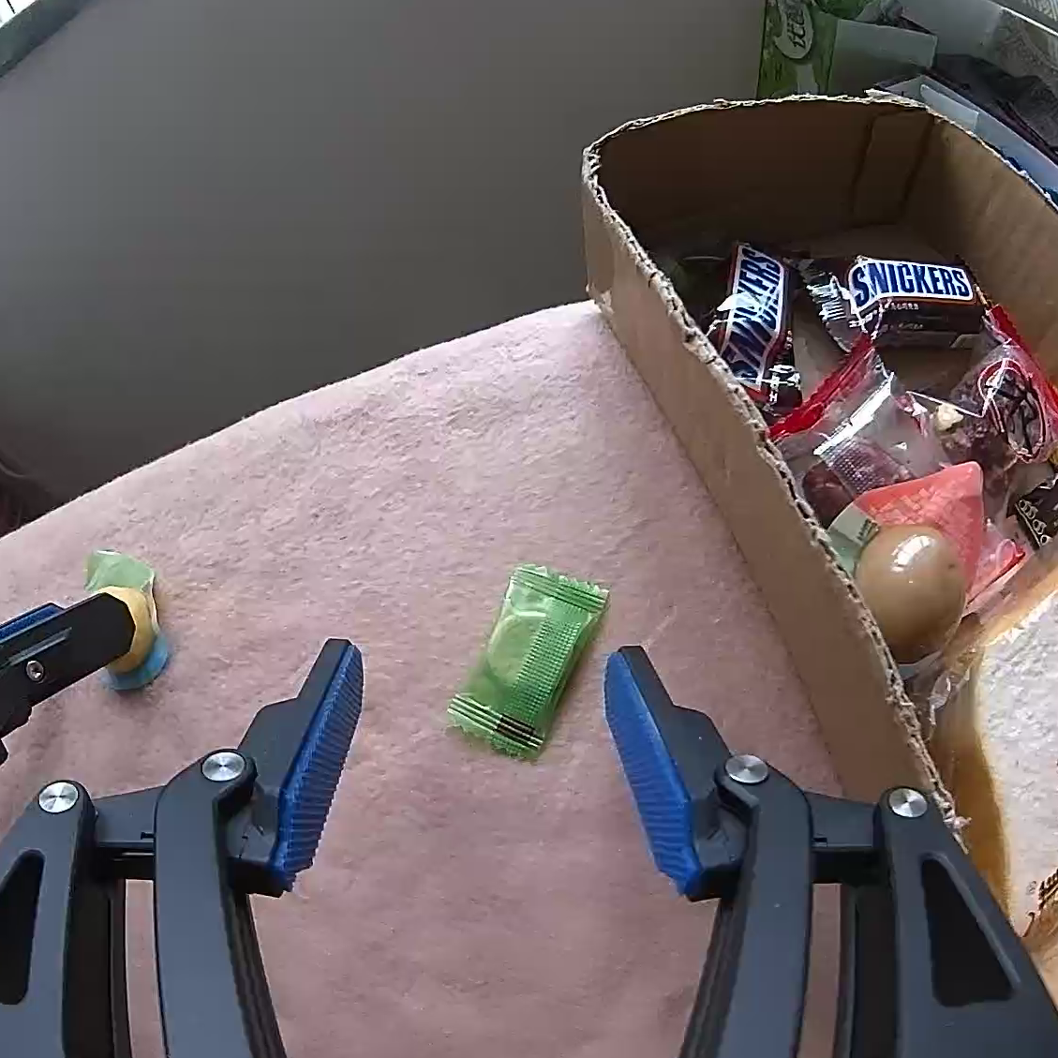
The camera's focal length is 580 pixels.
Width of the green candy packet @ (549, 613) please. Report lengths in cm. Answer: 2.2
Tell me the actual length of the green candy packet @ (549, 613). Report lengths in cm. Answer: 4.8
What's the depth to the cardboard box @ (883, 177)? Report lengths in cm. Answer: 16.2
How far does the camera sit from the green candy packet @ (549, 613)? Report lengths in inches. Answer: 5.7
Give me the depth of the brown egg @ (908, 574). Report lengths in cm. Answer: 9.0
